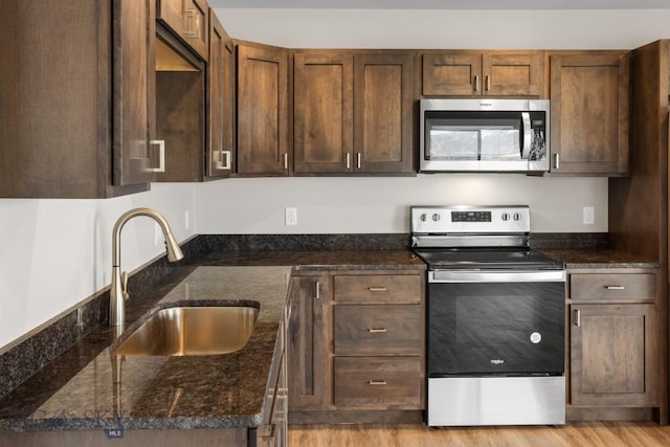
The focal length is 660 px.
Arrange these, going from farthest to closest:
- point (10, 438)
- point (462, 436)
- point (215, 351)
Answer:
point (462, 436), point (215, 351), point (10, 438)

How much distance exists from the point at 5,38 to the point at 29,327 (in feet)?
2.41

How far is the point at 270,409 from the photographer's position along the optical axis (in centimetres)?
167

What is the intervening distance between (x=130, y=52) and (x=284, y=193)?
2679mm

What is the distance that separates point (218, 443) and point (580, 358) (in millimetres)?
2665

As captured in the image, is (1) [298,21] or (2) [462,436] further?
(1) [298,21]

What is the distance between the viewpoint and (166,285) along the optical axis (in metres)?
2.86

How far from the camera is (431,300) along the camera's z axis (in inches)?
136

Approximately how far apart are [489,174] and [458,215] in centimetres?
34

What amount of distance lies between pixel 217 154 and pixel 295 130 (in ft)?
2.93

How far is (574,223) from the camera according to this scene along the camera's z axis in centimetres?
415

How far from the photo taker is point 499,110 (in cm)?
371

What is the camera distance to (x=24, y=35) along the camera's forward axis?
1.34m

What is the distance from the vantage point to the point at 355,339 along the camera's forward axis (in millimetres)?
3508

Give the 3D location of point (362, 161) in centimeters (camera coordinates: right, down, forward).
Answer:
(16, -35, 377)

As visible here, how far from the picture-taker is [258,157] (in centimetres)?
364

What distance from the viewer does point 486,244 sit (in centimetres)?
405

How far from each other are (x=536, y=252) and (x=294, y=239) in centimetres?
146

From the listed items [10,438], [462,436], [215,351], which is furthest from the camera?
[462,436]

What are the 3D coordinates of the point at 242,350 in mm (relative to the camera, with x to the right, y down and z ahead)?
(-252, 344, 1790)

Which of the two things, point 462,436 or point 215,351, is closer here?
point 215,351

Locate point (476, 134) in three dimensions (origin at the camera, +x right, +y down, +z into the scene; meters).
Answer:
(0.80, -0.50, 3.72)
